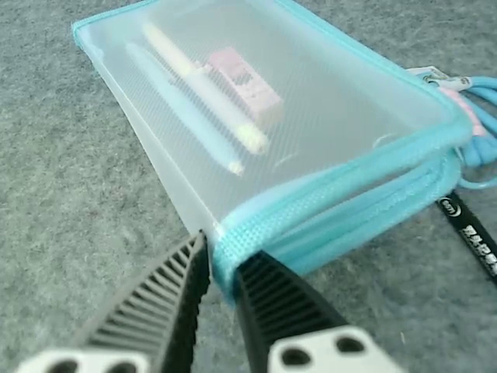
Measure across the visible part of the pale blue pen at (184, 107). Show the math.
True span ≈ 1.1 cm
Edge pixels: (177, 115), (191, 102)
Span in the image = √((191 - 177)² + (115 - 102)²) = 19 px
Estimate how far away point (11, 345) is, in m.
0.18
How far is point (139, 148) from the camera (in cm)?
21.1
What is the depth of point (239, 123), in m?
0.18
